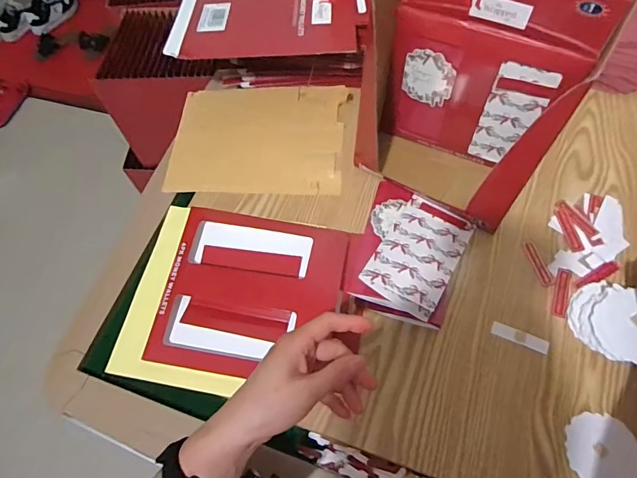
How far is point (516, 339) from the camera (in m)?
0.467
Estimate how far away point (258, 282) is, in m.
0.489
